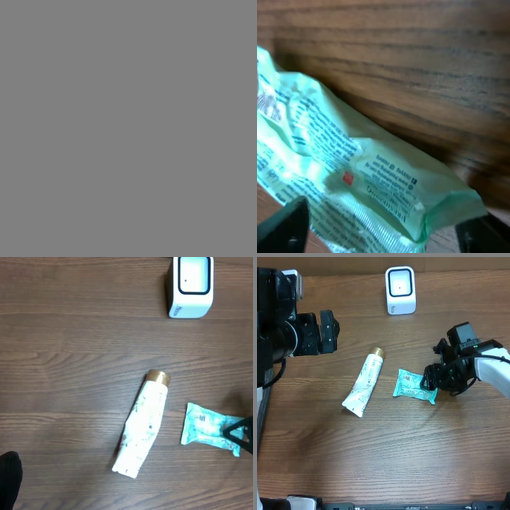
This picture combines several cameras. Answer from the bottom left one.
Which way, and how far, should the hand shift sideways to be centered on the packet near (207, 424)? 15 cm to the right
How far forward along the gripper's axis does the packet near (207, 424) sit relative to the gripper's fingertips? Around 32 cm
